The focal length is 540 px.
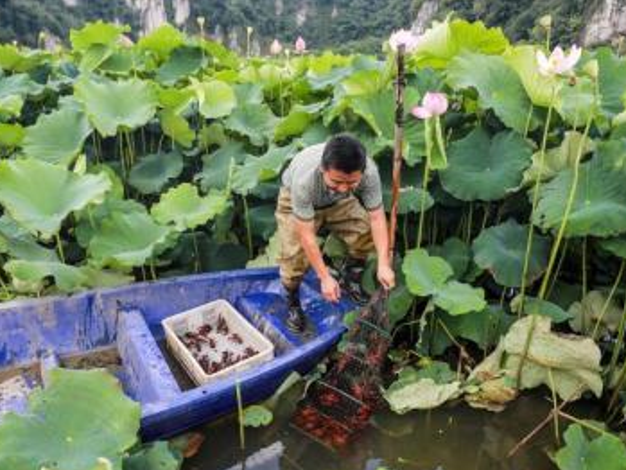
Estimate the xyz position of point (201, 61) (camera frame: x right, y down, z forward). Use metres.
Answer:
(-1.08, -1.66, 5.25)

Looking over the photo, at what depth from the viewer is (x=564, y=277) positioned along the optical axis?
3479mm

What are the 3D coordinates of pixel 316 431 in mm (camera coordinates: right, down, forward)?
(18, 1049, 2790)

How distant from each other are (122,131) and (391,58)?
232 centimetres

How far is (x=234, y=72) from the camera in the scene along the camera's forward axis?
15.8 ft

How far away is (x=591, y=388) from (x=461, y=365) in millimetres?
738

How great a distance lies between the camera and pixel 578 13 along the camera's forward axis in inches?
1685

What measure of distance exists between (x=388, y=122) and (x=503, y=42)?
106 cm

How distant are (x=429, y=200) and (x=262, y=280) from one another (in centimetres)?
127

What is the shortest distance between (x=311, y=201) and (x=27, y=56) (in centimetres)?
436

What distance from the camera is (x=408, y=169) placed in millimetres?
3653

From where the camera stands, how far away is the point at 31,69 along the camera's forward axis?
5.76 m

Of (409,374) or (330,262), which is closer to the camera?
(409,374)

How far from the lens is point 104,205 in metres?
3.59

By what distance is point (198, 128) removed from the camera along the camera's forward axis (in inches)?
188

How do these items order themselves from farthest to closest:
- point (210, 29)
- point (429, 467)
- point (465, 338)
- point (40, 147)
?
point (210, 29) > point (40, 147) > point (465, 338) > point (429, 467)

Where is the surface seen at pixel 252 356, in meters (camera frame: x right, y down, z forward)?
(-0.36, 0.72, 3.14)

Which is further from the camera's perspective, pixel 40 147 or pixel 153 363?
pixel 40 147

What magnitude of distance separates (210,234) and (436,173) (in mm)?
1805

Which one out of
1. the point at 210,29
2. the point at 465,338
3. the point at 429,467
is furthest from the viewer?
the point at 210,29

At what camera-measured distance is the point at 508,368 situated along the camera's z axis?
9.82 feet

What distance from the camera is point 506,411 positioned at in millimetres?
2981
